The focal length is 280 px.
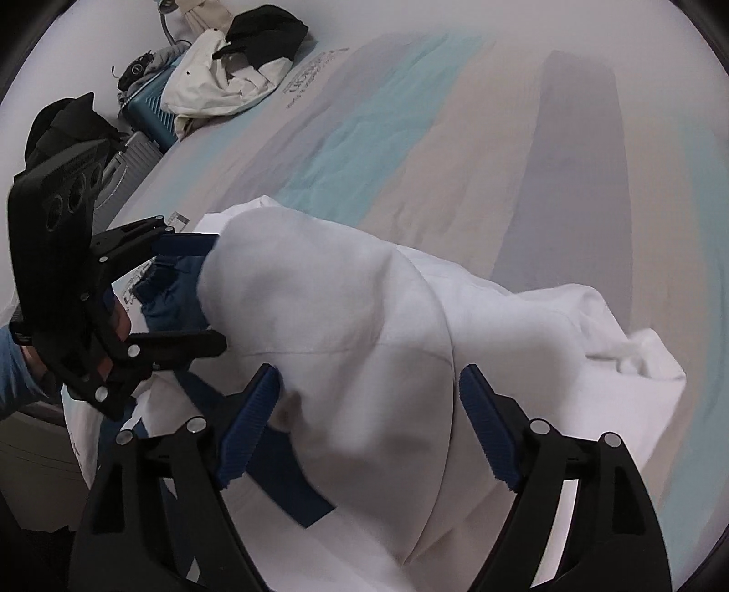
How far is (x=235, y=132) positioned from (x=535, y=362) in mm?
696

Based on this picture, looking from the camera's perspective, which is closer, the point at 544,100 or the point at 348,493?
the point at 348,493

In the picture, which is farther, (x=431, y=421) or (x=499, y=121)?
(x=499, y=121)

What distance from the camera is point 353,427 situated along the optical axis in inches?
4.76

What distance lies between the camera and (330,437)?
122 millimetres

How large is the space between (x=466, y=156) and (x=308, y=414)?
315 millimetres

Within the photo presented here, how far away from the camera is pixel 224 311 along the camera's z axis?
0.132 metres

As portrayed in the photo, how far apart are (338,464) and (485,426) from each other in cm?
7.9

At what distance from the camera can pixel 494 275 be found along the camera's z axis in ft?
0.776

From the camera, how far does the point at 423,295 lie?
14.1 centimetres

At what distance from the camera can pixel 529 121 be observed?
29.6cm

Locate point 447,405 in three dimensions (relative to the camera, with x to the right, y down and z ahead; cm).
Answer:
(3.8, 5.4, 13.1)

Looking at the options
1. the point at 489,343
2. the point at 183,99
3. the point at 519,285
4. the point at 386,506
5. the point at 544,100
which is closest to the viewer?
the point at 386,506

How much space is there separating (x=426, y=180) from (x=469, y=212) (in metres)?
0.065

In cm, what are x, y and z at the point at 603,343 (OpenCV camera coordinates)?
(16.8, 3.3, 15.1)

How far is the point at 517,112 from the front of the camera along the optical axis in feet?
1.011

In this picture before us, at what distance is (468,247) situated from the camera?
0.253 metres
